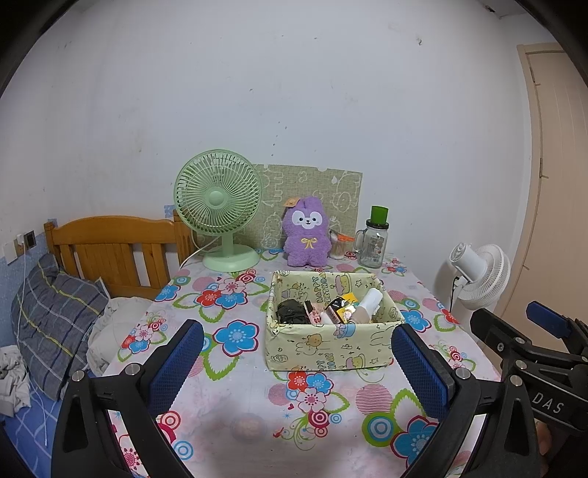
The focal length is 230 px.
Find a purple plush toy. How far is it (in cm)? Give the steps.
Pixel: (305, 224)
Endpoints: (285, 234), (327, 230)
Apparent size = √((327 - 285)² + (234 - 230)²) = 42 px
Actual size ≈ 12.6 cm
Distance from the camera = focal length · actual size / apparent size = 230 · 12.6 / 42 = 69.0 cm
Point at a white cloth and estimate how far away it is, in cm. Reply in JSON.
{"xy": [123, 312], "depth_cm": 48.8}
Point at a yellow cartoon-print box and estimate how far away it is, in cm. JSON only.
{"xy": [293, 346], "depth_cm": 28.2}
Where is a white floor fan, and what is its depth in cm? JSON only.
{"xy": [484, 267], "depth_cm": 65.4}
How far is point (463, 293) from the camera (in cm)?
71.6
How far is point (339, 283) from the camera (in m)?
0.417
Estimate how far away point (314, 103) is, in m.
0.600
